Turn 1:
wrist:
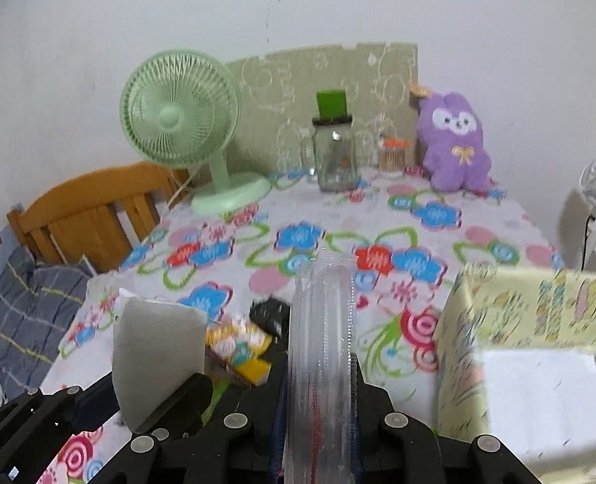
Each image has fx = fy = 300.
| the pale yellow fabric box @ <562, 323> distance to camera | 176 mm. |
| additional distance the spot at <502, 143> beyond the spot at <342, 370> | 485 mm. |
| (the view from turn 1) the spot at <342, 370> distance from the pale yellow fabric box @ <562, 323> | 233 mm. |
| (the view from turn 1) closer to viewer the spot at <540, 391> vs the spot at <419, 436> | The spot at <419, 436>. |
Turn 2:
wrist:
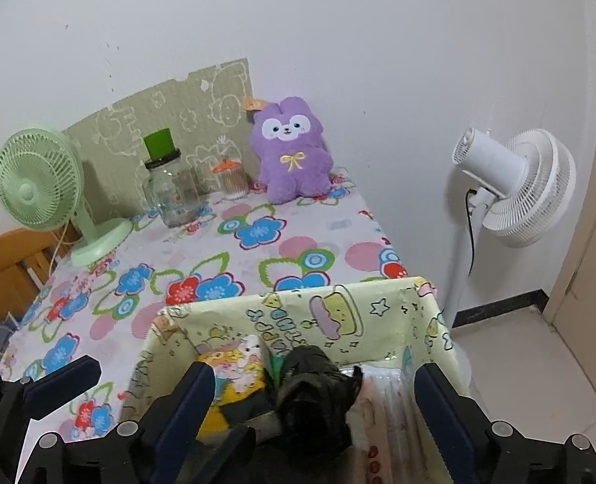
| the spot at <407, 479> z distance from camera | 136 mm. |
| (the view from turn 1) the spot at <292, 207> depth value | 535 mm. |
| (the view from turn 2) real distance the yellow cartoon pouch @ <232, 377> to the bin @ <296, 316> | 61 mm. |
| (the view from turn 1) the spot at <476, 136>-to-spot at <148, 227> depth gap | 324 mm. |
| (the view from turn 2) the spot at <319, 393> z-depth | 124 mm. |
